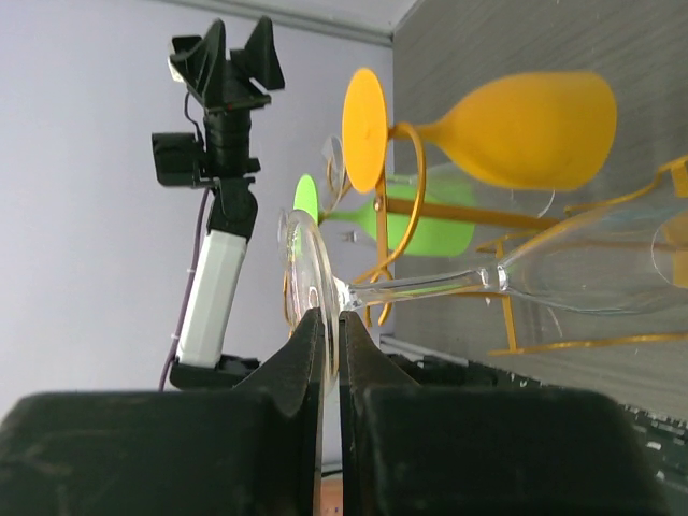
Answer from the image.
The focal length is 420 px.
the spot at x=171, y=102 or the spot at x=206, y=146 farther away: the spot at x=171, y=102
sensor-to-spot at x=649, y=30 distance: 16.8 in
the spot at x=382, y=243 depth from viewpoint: 9.9 in
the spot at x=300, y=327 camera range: 4.7 in
